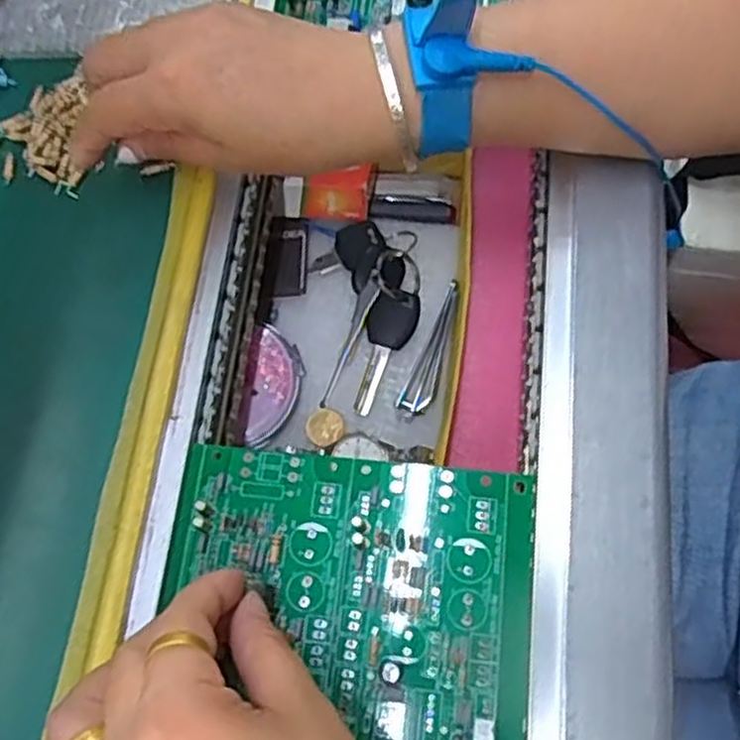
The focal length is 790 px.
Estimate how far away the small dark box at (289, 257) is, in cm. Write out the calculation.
Endpoints: (289, 218), (283, 297)
True size ≈ 4.3 cm
Size in the image = √((289 - 283)² + (297 - 218)²) = 79 px
Depth = focal length × true size / size in the image = 790 × 4.3 / 79 = 43.0 cm
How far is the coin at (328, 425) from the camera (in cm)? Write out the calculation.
Endpoints: (325, 406), (324, 449)
True size ≈ 2.1 cm
Size in the image = √((325 - 324)² + (449 - 406)²) = 43 px
Depth = focal length × true size / size in the image = 790 × 2.1 / 43 = 38.6 cm
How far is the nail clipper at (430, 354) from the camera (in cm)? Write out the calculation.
Endpoints: (457, 282), (399, 409)
True size ≈ 7.2 cm
Size in the image = √((457 - 399)² + (409 - 282)²) = 140 px
Depth = focal length × true size / size in the image = 790 × 7.2 / 140 = 40.6 cm
